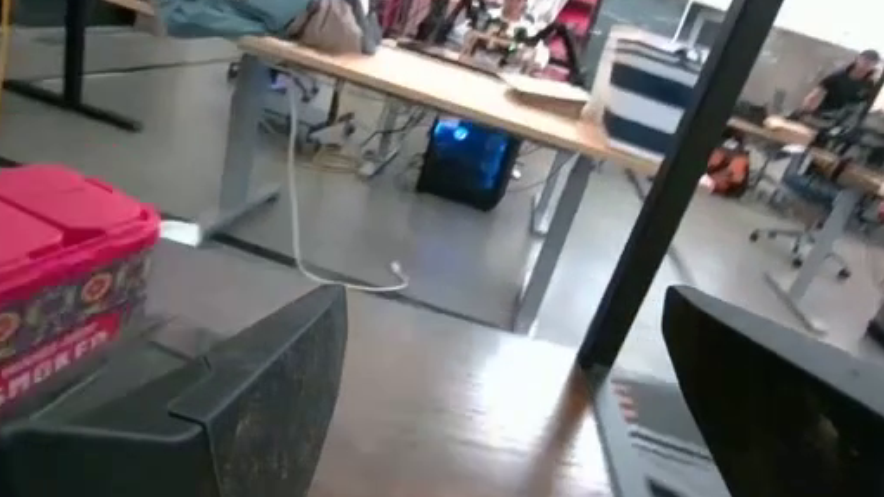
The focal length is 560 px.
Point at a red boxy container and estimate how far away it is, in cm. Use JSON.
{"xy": [23, 243], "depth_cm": 12.1}
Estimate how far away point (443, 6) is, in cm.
339.6
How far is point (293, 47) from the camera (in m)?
1.609
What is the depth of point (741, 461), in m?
0.082
